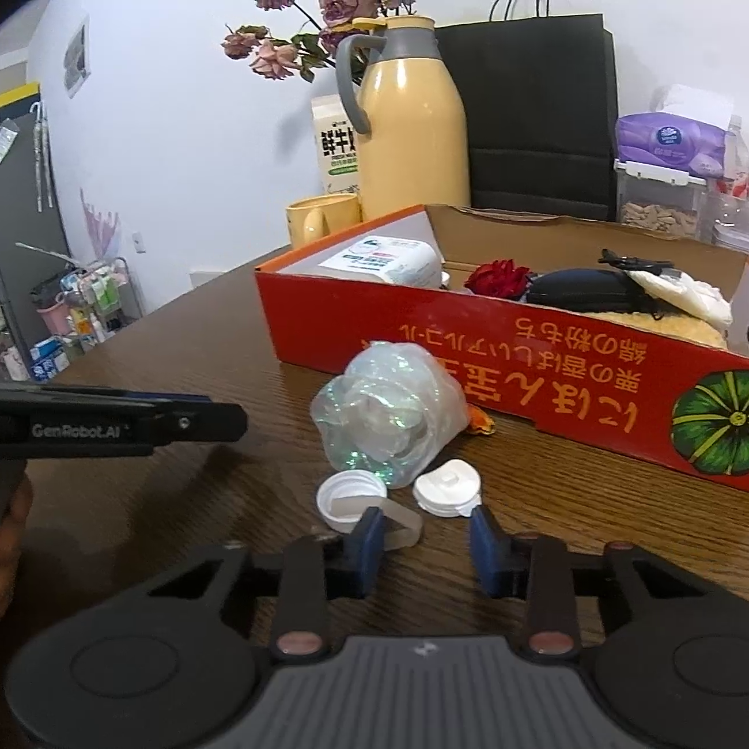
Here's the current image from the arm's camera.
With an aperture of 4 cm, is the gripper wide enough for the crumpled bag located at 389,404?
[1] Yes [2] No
[2] No
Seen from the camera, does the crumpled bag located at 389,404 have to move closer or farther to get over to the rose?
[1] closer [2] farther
[2] farther
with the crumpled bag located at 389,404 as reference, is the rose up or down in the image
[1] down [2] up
[2] up
